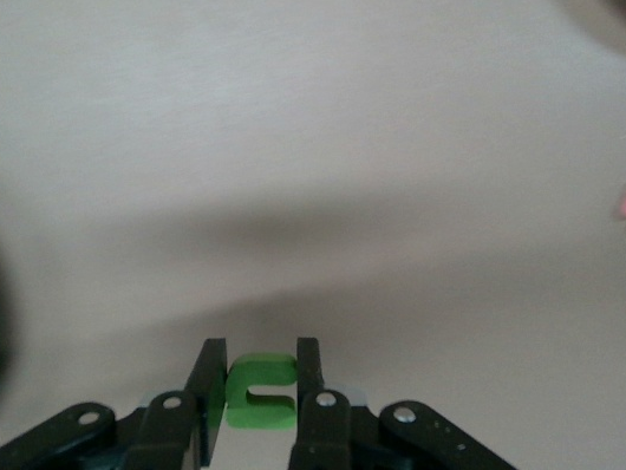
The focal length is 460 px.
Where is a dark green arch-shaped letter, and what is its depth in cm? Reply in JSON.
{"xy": [239, 389], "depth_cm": 14.4}
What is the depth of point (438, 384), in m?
0.274
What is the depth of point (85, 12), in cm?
23.4
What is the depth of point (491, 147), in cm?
26.3
